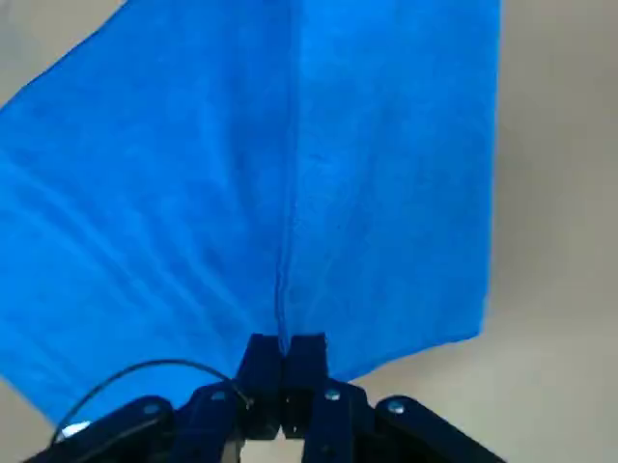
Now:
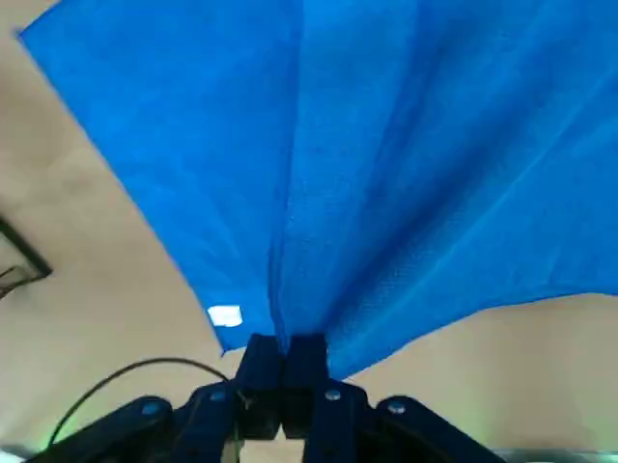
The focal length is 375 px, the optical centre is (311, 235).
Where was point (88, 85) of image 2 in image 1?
out of view
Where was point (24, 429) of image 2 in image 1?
out of view
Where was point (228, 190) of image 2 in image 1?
[42, 331]
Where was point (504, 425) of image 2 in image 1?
out of view
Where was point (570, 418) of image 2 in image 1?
out of view
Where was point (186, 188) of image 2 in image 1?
[10, 334]
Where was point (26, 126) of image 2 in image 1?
out of view
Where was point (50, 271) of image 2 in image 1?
out of view
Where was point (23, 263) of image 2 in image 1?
out of view
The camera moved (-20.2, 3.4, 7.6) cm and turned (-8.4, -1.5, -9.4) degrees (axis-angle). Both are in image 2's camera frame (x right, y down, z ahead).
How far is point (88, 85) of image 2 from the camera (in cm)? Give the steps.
Match in image 1: out of view, so can't triangulate
Depth ≈ 28.9 cm
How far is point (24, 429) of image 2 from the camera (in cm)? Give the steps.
Match in image 1: out of view, so can't triangulate
Depth ≈ 72.6 cm
